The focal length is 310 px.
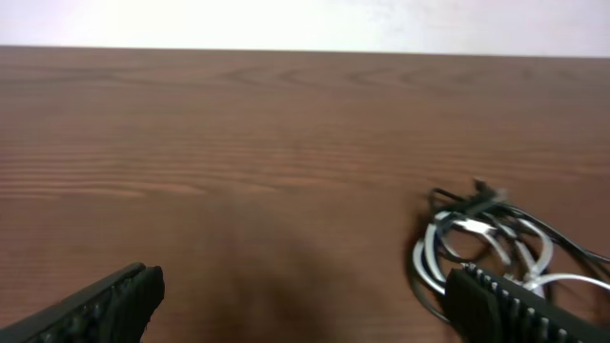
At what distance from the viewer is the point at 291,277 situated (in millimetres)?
256

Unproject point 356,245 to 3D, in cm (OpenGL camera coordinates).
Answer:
(4.5, -6.7, -28.3)

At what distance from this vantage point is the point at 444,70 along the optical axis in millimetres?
558

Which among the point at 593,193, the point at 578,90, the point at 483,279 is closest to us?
the point at 483,279

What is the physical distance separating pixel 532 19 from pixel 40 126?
821 millimetres

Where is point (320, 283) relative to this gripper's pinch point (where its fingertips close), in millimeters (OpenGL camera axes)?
(12, -58, -159)

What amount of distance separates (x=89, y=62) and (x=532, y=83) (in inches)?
29.94

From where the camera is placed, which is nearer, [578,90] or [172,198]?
[172,198]

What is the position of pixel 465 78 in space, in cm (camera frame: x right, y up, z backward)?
(28.0, 16.5, -54.5)

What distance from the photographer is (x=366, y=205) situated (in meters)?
0.318

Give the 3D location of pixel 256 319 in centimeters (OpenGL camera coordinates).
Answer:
(-3.8, -11.0, -23.0)

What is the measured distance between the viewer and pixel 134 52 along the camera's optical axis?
0.529 metres

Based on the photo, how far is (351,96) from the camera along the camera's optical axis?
1.549ft

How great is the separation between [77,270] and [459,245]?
1.091 feet

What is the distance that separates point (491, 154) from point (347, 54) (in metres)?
0.316

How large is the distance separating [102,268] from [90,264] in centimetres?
1.2

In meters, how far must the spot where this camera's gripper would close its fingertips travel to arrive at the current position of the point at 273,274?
0.172

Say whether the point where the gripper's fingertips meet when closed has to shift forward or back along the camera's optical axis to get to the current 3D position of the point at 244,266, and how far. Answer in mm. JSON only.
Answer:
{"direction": "forward", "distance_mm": 165}

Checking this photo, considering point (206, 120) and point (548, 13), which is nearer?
point (206, 120)

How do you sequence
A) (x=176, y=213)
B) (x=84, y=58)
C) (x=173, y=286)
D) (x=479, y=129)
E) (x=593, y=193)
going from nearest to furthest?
(x=173, y=286) → (x=176, y=213) → (x=593, y=193) → (x=479, y=129) → (x=84, y=58)

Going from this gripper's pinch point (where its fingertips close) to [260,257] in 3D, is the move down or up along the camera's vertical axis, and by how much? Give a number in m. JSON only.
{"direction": "down", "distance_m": 0.040}

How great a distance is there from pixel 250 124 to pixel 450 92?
1.079ft

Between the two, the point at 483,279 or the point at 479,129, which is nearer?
the point at 483,279

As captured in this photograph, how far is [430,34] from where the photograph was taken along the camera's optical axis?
583mm

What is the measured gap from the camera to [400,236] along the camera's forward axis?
29.3cm

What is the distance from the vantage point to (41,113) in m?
0.392

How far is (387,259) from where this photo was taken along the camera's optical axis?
0.900 feet
